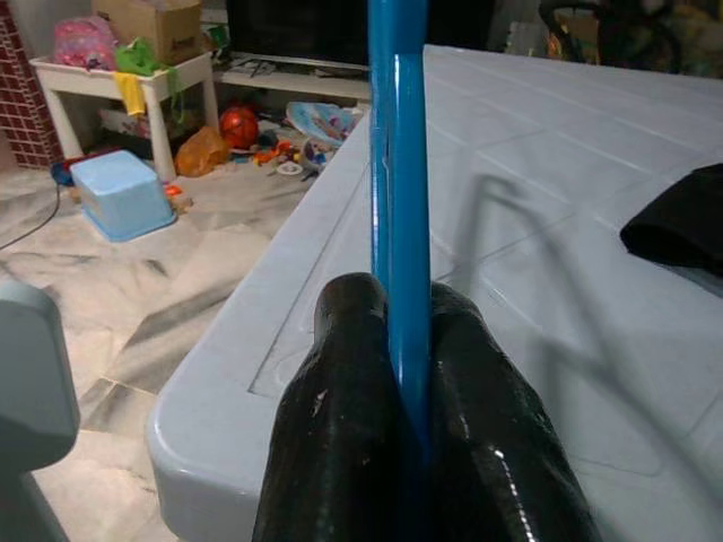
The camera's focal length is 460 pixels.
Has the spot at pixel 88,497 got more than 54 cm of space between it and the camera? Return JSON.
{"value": true}
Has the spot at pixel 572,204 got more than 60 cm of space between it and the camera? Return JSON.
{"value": false}
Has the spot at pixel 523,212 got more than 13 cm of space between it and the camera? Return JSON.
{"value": true}
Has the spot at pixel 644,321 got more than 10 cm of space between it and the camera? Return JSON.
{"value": true}
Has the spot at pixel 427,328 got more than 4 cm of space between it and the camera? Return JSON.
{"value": true}
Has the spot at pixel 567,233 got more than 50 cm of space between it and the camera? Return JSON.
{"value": false}
